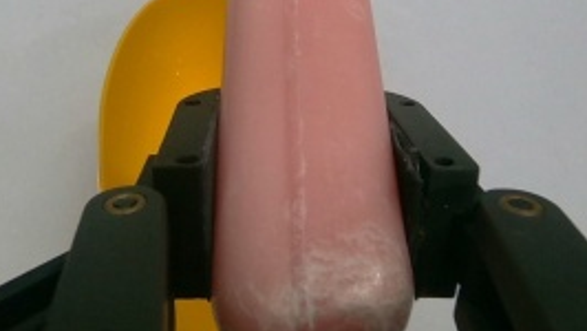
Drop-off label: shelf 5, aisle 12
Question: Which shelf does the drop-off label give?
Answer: The label gives shelf 5.

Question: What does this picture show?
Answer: A dark two-jawed gripper holds a long pink object with a rounded end, with a yellow rounded item behind it on a pale surface.

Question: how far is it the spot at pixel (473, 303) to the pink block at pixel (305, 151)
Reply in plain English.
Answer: From the spot at pixel (473, 303) to the pink block at pixel (305, 151) it is 1.4 inches.

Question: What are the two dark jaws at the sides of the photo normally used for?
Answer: Gripping and holding objects

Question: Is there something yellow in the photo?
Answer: Yes, there is.

